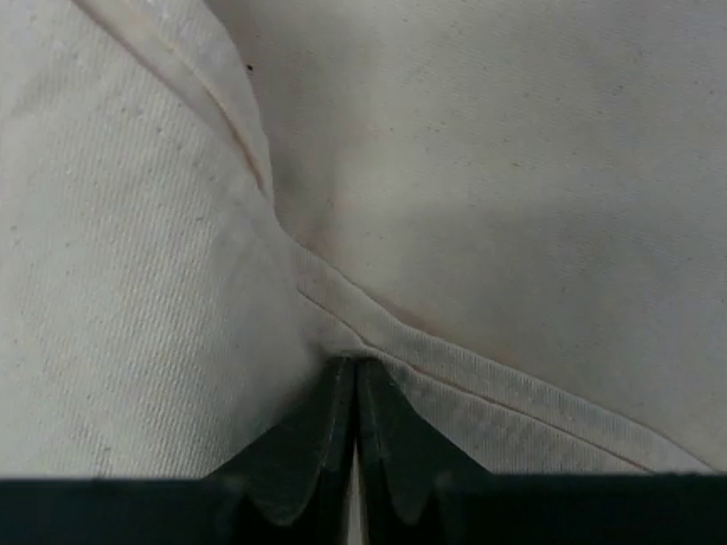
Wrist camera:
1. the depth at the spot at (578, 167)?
13.3 centimeters.
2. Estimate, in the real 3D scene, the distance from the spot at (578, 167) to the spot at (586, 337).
3.7 centimeters.
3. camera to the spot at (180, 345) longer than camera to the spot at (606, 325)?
No.
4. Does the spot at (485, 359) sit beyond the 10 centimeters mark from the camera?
Yes.
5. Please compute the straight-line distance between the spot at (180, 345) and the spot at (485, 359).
6.5 centimeters.
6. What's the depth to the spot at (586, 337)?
14.2 centimeters.
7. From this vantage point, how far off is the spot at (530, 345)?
14.4 centimeters.
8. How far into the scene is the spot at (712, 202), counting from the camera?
13.2 centimeters.
